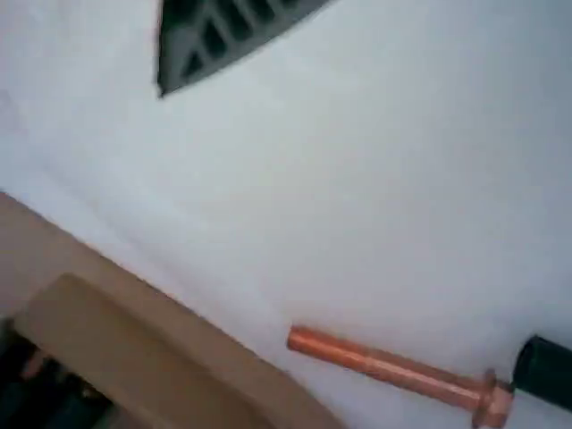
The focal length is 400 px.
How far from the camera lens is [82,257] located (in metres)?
0.270

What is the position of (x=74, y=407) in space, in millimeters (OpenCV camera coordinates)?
(-121, 116, 238)

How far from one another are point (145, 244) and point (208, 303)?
0.199 ft

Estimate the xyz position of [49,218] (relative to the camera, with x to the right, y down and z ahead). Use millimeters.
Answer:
(-156, 7, 275)

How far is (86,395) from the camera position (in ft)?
0.794

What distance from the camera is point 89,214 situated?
11.11 inches

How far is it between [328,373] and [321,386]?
10 mm

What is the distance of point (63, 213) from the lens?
0.278 meters

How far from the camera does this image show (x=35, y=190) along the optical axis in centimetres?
27.8

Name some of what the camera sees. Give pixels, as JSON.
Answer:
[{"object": "sleeve", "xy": [547, 370]}, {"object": "bolt", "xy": [393, 370]}]

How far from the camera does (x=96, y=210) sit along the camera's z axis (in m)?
0.285

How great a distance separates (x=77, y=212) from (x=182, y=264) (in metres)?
0.080

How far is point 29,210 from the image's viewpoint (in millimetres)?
273

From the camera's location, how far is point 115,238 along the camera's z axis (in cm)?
28.1

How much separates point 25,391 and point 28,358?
0.72 inches
